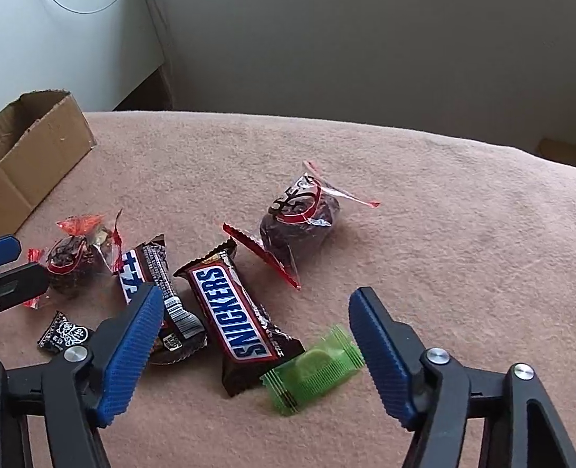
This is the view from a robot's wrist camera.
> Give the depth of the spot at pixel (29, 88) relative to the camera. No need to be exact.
15 inches.
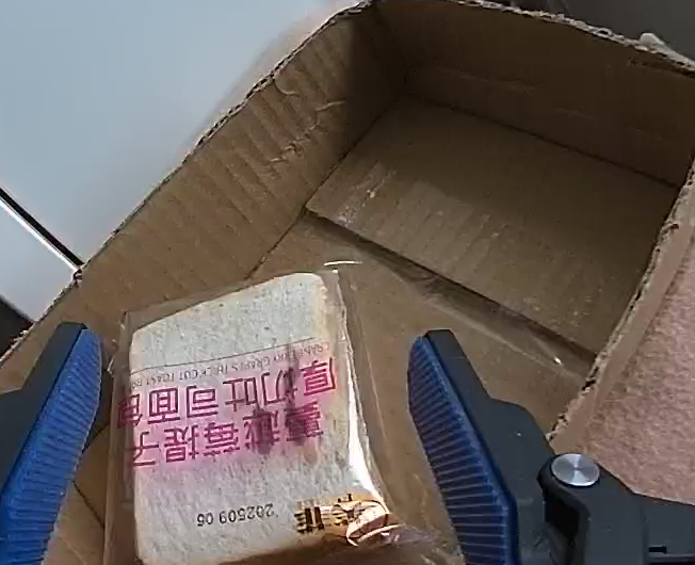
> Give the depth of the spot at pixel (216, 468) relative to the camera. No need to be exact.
8 inches.
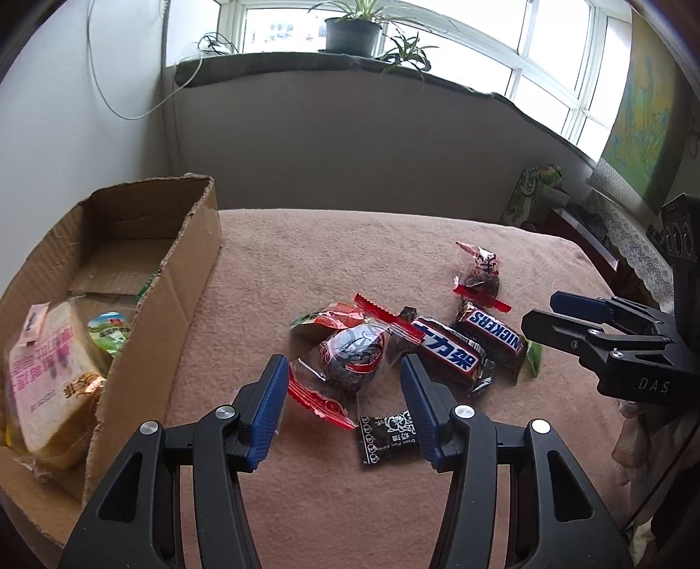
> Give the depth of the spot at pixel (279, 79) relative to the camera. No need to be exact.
18 inches.
